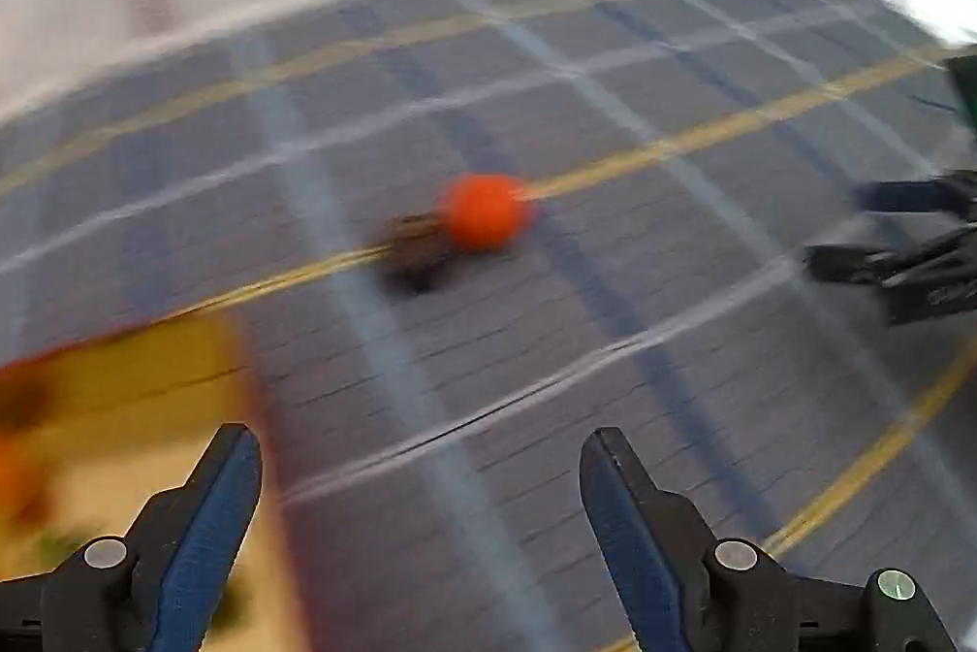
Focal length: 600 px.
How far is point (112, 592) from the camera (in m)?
0.063
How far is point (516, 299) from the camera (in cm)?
27.7
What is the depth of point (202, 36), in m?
0.504
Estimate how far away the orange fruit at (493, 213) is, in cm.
29.7
